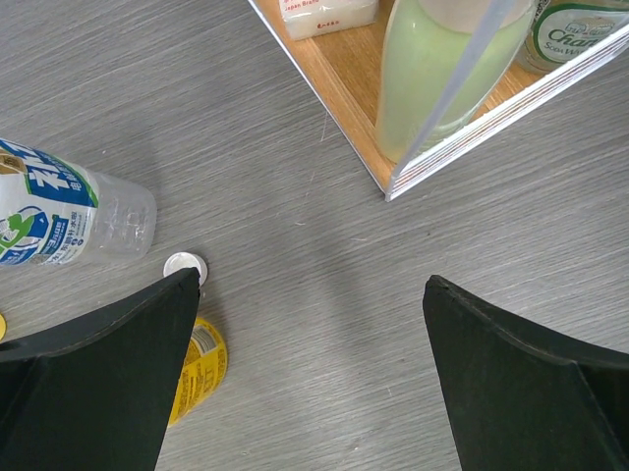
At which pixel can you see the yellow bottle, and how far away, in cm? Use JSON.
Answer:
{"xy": [197, 379], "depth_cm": 24.9}

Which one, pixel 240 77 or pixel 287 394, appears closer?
pixel 287 394

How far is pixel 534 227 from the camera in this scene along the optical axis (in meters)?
0.282

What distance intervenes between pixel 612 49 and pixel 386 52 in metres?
0.173

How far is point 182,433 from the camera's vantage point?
302 millimetres

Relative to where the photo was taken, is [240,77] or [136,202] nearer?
[136,202]

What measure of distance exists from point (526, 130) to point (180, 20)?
0.299m

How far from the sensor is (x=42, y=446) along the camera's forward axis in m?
0.069

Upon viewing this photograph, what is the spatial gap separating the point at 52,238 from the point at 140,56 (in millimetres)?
200

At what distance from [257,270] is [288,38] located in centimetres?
18.6

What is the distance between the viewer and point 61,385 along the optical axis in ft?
0.231

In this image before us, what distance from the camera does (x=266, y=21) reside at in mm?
317

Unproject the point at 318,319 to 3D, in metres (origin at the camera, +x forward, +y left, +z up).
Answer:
(0.296, -0.002, -0.065)

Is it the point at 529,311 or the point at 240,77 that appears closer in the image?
the point at 529,311

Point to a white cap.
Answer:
(184, 265)

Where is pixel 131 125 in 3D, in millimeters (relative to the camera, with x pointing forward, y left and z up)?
(328, 159, 95)

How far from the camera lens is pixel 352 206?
29.9 cm

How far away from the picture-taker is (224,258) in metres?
0.309

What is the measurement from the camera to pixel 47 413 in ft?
0.219

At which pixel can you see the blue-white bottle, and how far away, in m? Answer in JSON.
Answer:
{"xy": [59, 216], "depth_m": 0.212}
